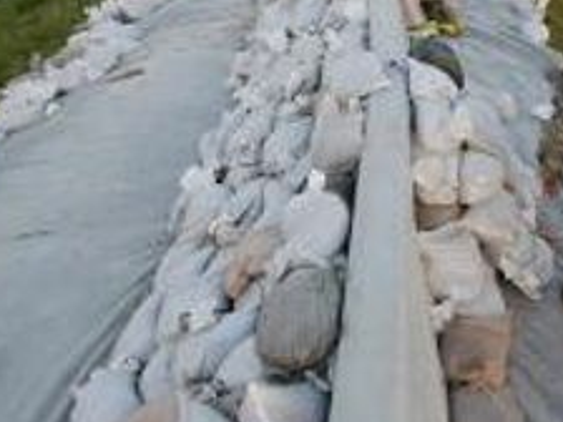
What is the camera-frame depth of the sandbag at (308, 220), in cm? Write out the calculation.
Edge pixels: (314, 170), (315, 265)
True size parallel to the image plane ≈ 37.7 cm
Apparent size = √((315 - 314)² + (265 - 170)²) = 95 px
Focal length ≈ 990 px
Distance = focal length × true size / apparent size = 990 × 37.7 / 95 = 392.9 cm
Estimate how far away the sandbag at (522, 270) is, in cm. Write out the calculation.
Edge pixels: (501, 247), (550, 283)
True size parallel to the image plane ≈ 26.9 cm
Apparent size = √((550 - 501)² + (283 - 247)²) = 61 px
Distance = focal length × true size / apparent size = 990 × 26.9 / 61 = 436.6 cm
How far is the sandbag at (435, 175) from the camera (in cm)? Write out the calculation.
Edge pixels: (434, 150), (434, 205)
True size parallel to the image plane ≈ 24.3 cm
Apparent size = 205 - 150 = 55 px
Distance = focal length × true size / apparent size = 990 × 24.3 / 55 = 437.4 cm
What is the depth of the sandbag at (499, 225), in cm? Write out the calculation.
Edge pixels: (484, 200), (515, 252)
True size parallel to the image plane ≈ 26.6 cm
Apparent size = √((515 - 484)² + (252 - 200)²) = 61 px
Distance = focal length × true size / apparent size = 990 × 26.6 / 61 = 431.7 cm
